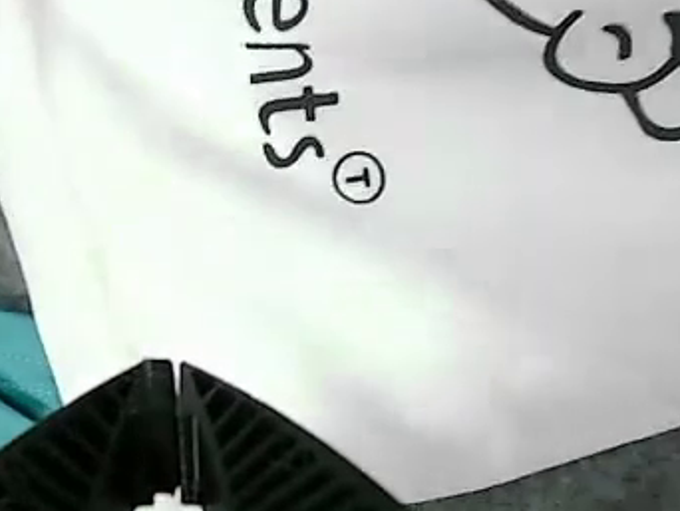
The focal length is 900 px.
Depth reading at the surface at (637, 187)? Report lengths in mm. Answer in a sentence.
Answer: Seen from the camera, the surface at (637, 187) lies at a depth of 214 millimeters.
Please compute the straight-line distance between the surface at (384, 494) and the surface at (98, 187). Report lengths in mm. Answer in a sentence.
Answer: The Euclidean distance from the surface at (384, 494) to the surface at (98, 187) measures 120 millimeters.
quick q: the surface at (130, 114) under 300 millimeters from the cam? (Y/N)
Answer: Y.
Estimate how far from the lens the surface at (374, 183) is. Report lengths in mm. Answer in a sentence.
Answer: The estimated depth of the surface at (374, 183) from the camera is 206 millimeters.
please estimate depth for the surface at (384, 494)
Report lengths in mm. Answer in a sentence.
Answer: The surface at (384, 494) appears at a camera distance of 103 millimeters.
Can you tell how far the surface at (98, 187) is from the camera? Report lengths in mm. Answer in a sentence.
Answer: The surface at (98, 187) is at a depth of 198 millimeters.
